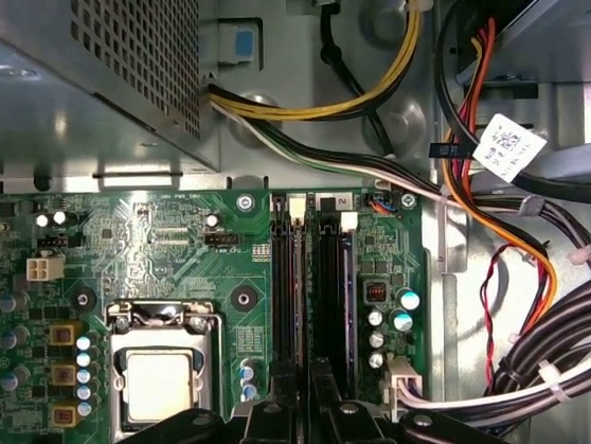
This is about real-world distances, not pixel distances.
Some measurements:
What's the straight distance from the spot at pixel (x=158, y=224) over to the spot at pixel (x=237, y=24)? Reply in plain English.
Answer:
Straight line: 103 millimeters.
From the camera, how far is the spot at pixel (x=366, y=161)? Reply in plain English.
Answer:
About 186 millimeters from the camera.
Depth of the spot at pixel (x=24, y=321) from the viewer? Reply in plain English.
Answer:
Looks like 189 millimeters.
